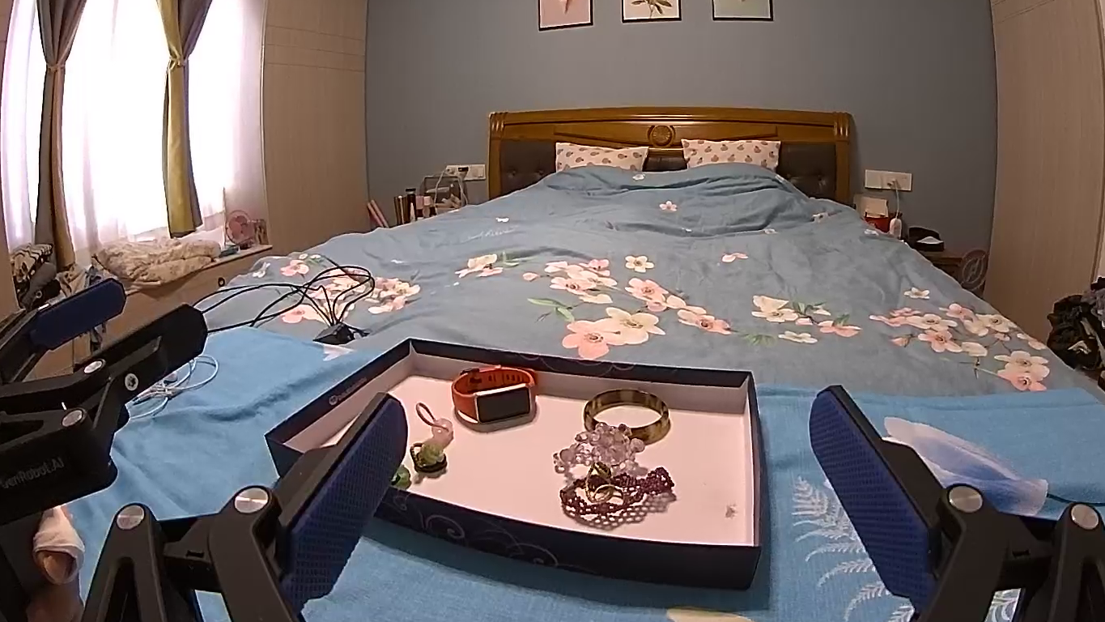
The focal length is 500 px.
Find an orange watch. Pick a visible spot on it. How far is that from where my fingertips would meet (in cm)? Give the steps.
Where the fingertips would meet: at (610, 396), depth ≈ 12.9 cm
Orange watch: at (495, 397), depth ≈ 34.5 cm
Ahead = object depth - fingertip depth = 34.5 - 12.9 = 21.6 cm
Right of the fingertips ≈ -8.1 cm
Down from the fingertips ≈ 6.3 cm
Straight-line distance = sqrt(ahead^2 + right^2 + down^2) = sqrt(21.6^2 + (-8.1)^2 + 6.3^2) = 23.9 cm
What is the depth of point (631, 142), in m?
2.315
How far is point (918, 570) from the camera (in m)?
0.057
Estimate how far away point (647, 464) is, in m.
0.300
